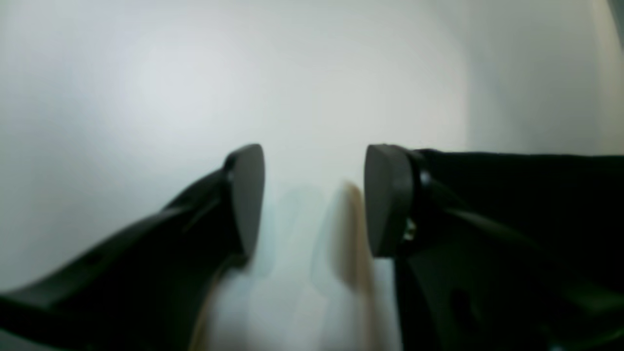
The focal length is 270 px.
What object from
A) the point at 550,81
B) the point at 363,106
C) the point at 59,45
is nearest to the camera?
the point at 59,45

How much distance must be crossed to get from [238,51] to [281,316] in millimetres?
115

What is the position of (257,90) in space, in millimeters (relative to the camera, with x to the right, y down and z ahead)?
(-26, -38, 115)

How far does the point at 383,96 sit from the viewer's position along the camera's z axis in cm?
14.1

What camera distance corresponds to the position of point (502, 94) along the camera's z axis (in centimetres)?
18.2

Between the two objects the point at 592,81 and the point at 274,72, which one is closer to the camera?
the point at 274,72

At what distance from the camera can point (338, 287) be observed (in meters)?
0.123

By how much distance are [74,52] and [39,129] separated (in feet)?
0.096

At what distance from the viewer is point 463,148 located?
15.9 cm

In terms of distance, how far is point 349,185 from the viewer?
0.129 m

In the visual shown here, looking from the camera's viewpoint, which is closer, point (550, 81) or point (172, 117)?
point (172, 117)

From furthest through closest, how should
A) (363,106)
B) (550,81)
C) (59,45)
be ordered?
(550,81), (363,106), (59,45)

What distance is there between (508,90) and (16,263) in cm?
26.7

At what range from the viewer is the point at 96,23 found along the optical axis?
0.094 meters

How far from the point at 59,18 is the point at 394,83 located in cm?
14.3

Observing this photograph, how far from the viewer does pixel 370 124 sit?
0.136 meters

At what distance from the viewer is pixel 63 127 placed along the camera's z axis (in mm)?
88

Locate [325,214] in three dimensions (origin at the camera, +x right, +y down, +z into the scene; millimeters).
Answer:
(4, 17, 124)

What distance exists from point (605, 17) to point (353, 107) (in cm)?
33.4

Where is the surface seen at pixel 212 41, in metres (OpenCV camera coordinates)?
(-0.043, -0.057, 0.110)

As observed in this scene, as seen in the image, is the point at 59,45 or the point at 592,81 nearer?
the point at 59,45

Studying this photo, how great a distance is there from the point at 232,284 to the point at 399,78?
0.132 m

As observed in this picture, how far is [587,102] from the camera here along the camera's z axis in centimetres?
23.1
